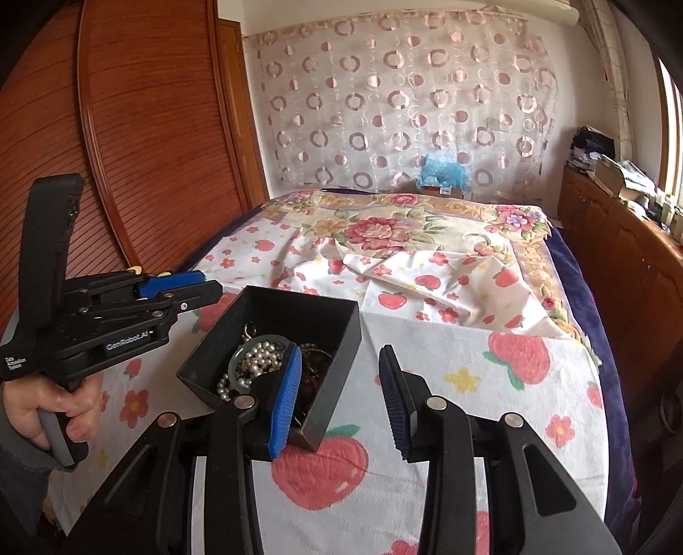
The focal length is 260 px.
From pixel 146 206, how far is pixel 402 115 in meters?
1.697

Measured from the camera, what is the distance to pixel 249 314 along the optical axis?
278mm

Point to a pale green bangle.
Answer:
[239, 354]

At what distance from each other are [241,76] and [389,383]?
243.4 centimetres

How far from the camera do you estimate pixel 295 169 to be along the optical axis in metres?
2.082

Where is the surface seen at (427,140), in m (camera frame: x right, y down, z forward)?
(0.633, -1.074, 1.631)

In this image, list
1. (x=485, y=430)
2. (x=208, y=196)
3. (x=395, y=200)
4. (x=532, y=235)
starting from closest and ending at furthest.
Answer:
(x=485, y=430) < (x=532, y=235) < (x=208, y=196) < (x=395, y=200)

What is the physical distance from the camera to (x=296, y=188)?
2.193m

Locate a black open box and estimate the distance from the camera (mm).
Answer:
(342,342), 202 mm

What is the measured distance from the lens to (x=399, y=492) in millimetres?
149

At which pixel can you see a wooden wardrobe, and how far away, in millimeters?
(141, 128), 622 millimeters

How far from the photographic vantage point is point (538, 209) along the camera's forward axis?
0.962 meters

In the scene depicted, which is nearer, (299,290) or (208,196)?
(299,290)

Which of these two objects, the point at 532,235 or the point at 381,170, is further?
the point at 381,170

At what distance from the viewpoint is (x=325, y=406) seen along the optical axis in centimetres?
18.7

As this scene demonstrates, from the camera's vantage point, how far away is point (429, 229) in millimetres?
1021

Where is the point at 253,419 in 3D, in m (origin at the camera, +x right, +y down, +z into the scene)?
(-0.028, 0.042, 0.074)

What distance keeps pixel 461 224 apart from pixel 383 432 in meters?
1.036

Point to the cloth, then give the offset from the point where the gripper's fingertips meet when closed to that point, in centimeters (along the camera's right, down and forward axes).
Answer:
[470, 384], offset (11.9, 5.4, 8.2)

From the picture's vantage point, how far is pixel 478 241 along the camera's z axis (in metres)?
0.910

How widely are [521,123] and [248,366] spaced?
2053 mm
